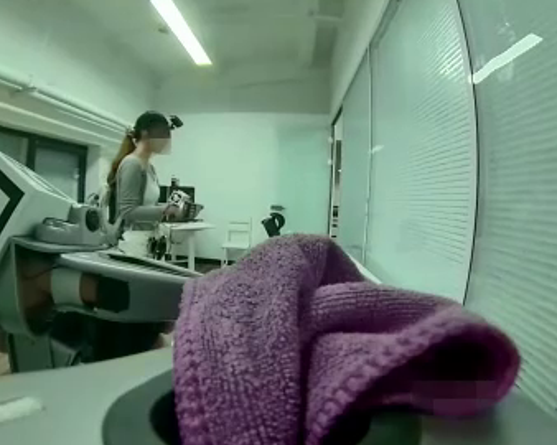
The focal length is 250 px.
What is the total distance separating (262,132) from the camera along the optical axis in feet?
14.020

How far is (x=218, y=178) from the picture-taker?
440.3 cm

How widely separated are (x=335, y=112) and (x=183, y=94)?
9.660ft

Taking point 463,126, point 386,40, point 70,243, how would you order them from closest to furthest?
point 70,243 → point 463,126 → point 386,40

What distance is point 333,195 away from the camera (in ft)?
12.703

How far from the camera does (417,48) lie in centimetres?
98.8

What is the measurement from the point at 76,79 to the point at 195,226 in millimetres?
2692

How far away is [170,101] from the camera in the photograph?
4.381 meters

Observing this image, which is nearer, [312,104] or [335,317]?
[335,317]

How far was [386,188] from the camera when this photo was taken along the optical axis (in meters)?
1.508

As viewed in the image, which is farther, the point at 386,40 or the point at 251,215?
the point at 251,215

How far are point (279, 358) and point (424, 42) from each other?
4.607ft

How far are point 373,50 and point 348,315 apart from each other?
2.286 metres

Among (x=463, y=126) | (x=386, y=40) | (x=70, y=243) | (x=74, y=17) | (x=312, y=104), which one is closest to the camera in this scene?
(x=70, y=243)

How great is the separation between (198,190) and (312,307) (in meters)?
4.666

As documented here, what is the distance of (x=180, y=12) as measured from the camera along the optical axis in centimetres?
193.3

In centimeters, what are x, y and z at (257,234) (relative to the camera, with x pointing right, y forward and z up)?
(-36.5, 440.5, -22.0)

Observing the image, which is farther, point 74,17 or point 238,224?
point 238,224

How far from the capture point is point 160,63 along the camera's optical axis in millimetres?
3849

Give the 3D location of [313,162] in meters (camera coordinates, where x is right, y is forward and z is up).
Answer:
(0.613, 4.204, 1.036)

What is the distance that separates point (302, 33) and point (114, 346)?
4.115 metres

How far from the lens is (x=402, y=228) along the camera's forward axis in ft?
4.065

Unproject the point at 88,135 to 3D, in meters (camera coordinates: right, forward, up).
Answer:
(-2.843, 3.060, 1.275)
